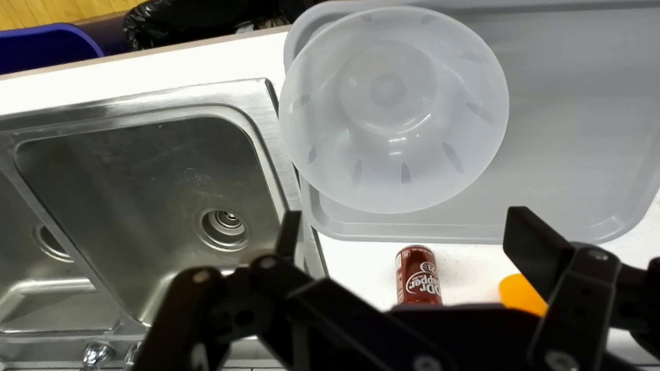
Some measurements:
the spot at pixel <134, 101> minus the spot at pixel <197, 296> depth (centimeters) = 34.8
distance camera to the spot at pixel <499, 240> (centimeters) = 49.4
camera proximity the spot at pixel <208, 48> vs the spot at pixel <222, 250> = spot at pixel <208, 48>
range to the spot at pixel <466, 110> (centimeters) = 37.9
depth of the spot at pixel <170, 69> (centimeters) = 42.2
